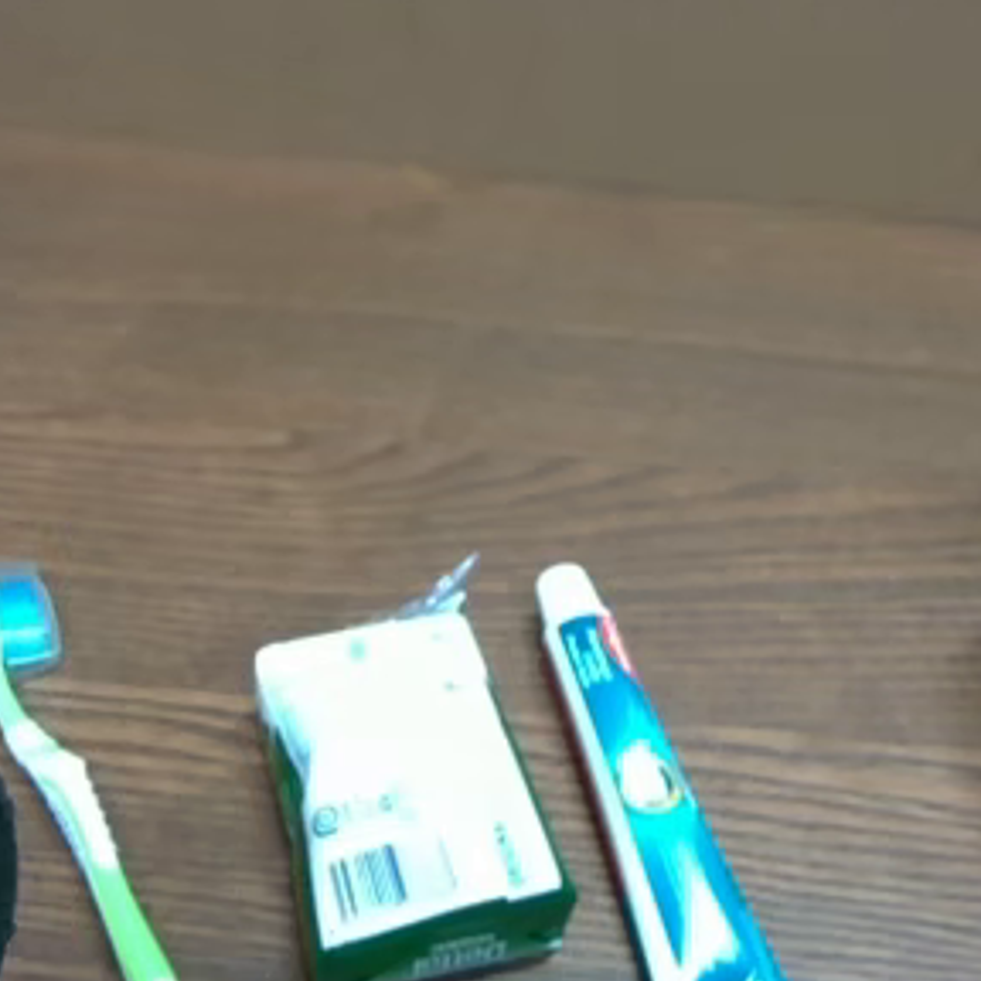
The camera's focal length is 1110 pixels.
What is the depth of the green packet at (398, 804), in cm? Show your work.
Physical size ≈ 5.4 cm
Edge pixels: (287, 828), (527, 778)
Size in pixels = √((527 − 287)² + (828 − 778)²) = 245 px
Distance from the camera = focal length × physical size ÷ size in pixels = 1110 × 5.4 ÷ 245 = 24.5 cm
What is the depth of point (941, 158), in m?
0.591
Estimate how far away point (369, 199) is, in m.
0.562
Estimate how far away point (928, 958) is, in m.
0.260
